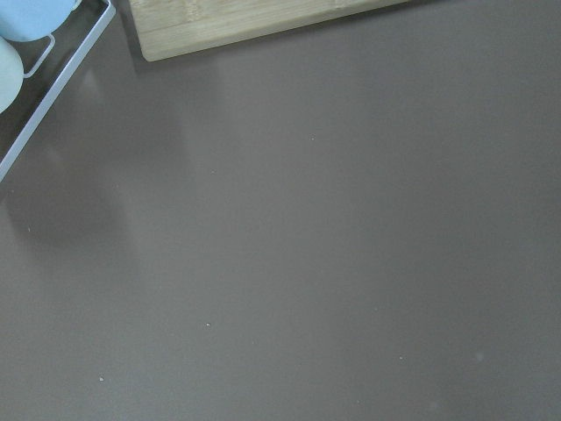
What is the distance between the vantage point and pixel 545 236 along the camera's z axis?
1.314ft

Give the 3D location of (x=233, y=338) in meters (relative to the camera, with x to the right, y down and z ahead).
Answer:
(-0.044, 0.117, 0.383)

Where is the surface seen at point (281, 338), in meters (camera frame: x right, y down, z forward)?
(0.001, 0.119, 0.385)

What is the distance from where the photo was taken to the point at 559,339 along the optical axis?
0.40 meters

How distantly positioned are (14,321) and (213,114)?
26.3 cm

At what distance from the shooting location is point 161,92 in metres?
0.38

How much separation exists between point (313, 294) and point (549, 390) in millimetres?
256

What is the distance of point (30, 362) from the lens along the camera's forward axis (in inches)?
14.63

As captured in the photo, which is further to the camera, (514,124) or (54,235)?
(514,124)

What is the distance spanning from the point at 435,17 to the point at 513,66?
0.297 feet

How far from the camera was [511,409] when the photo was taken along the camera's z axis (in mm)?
399

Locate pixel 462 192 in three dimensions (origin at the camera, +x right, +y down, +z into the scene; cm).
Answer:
(17.6, -2.0, 39.5)

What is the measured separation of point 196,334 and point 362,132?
9.69 inches

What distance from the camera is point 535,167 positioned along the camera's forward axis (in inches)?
15.74

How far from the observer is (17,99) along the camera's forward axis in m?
0.37

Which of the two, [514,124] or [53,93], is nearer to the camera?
[53,93]

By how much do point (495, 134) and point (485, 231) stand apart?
0.313ft

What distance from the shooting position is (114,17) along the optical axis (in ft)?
1.23

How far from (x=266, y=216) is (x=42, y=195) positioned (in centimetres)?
20.6

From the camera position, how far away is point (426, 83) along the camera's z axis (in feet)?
1.29

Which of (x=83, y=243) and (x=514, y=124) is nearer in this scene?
(x=83, y=243)
